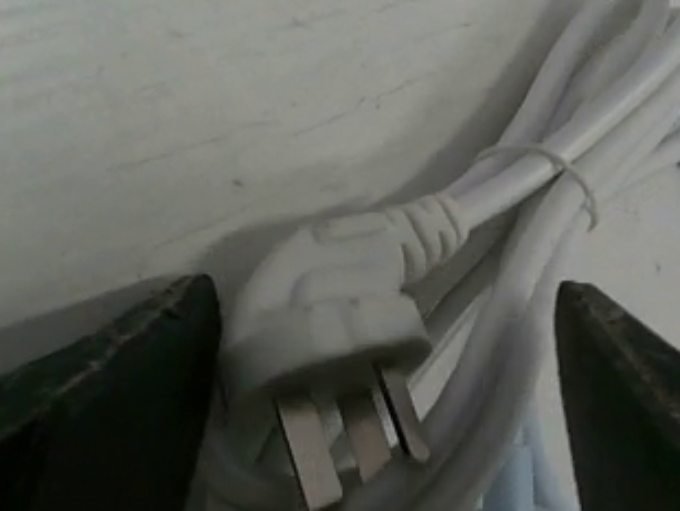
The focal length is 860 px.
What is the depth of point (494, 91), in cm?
21.2
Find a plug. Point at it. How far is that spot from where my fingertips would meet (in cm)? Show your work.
Where the fingertips would meet: pixel (382, 300), depth ≈ 14.9 cm
Plug: pixel (330, 336), depth ≈ 12.8 cm
Ahead = object depth - fingertip depth = 12.8 - 14.9 = -2.1 cm
Right of the fingertips ≈ -0.7 cm
Down from the fingertips ≈ 0.3 cm
Distance = √(ahead² + right² + down²) = √((-2.1)² + (-0.7)² + 0.3²) = 2.2 cm
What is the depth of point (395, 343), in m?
0.131
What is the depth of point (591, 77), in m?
0.195
